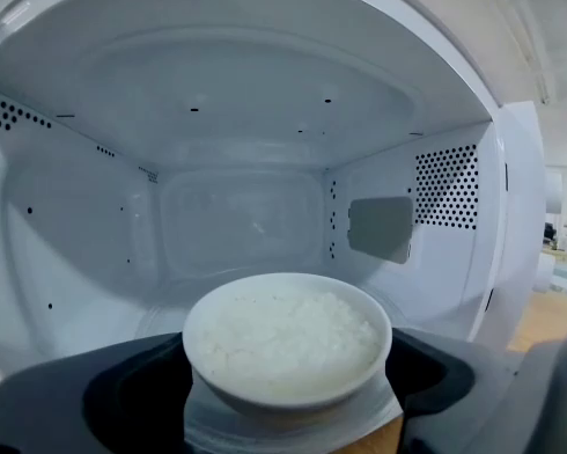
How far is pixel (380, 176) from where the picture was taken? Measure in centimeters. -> 19.0 cm
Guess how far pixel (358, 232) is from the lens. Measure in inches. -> 9.2 in
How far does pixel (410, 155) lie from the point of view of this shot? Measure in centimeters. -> 14.7 cm
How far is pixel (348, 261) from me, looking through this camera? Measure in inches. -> 10.0 in
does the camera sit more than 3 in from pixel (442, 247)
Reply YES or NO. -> YES
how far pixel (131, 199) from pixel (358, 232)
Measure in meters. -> 0.308 m
